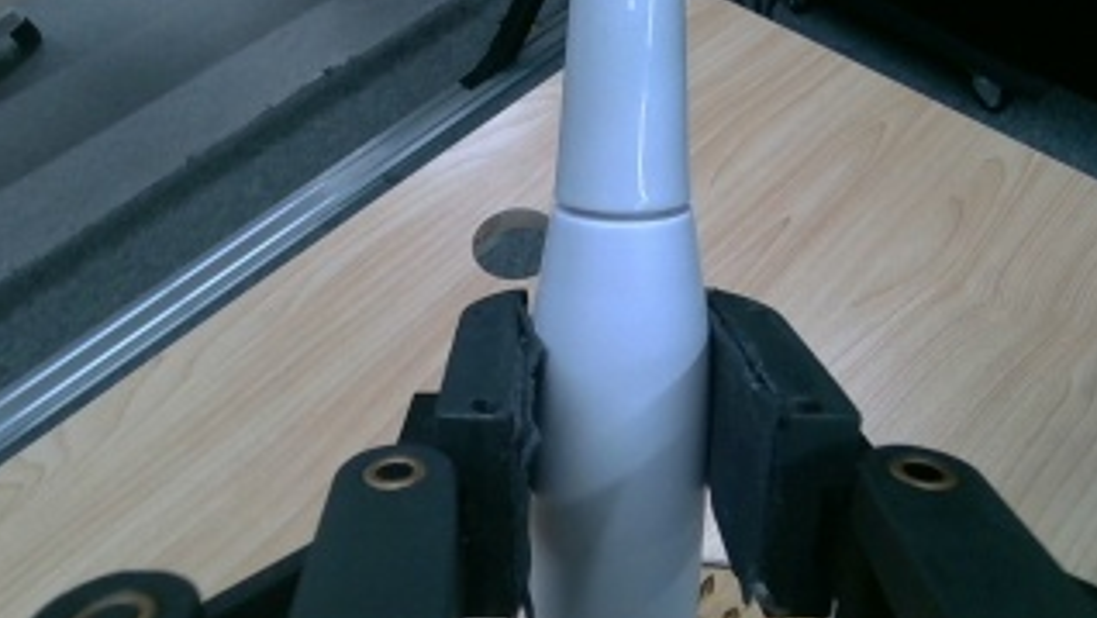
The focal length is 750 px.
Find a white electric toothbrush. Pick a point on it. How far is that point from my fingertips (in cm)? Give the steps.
Where the fingertips would meet: pixel (602, 360), depth ≈ 11.4 cm
White electric toothbrush: pixel (622, 288), depth ≈ 8.9 cm
Ahead = object depth - fingertip depth = 8.9 - 11.4 = -2.5 cm
Right of the fingertips ≈ 0.0 cm
Down from the fingertips ≈ -1.0 cm
Distance = sqrt(ahead^2 + right^2 + down^2) = sqrt((-2.5)^2 + 0.0^2 + (-1.0)^2) = 2.7 cm
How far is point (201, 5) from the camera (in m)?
1.548
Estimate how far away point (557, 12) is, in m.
1.495
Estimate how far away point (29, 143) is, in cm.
135.8
